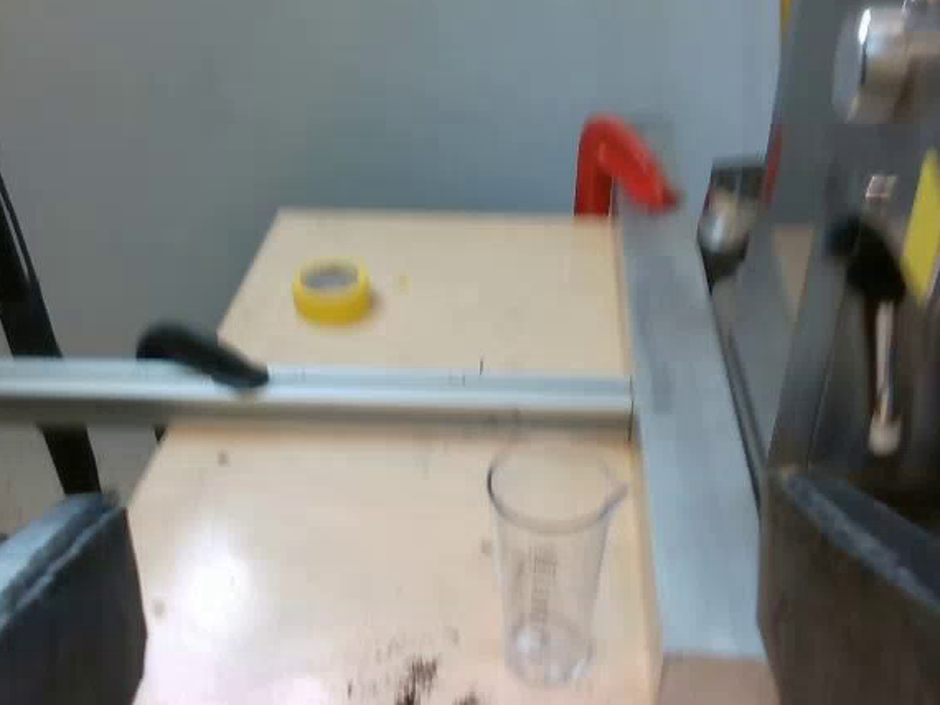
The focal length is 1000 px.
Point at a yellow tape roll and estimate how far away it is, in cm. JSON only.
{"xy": [333, 296], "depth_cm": 69.3}
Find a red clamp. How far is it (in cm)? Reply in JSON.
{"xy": [612, 156], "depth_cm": 76.8}
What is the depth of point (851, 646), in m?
0.096
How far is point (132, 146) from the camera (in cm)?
121.1
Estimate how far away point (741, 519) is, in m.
0.469
